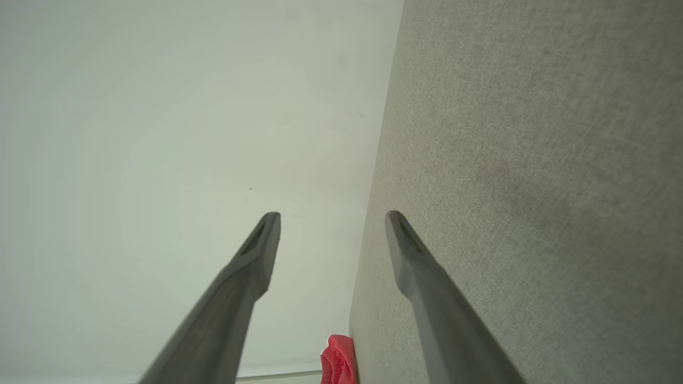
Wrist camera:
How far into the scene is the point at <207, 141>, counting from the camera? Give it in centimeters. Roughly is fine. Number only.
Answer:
54
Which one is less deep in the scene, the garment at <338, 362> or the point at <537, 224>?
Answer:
point at <537, 224>
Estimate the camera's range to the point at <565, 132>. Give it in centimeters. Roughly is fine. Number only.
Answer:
11
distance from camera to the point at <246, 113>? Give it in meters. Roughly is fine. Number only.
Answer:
0.51
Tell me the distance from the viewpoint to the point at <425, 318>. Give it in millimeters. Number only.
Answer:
69
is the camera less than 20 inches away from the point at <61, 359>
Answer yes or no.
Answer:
No
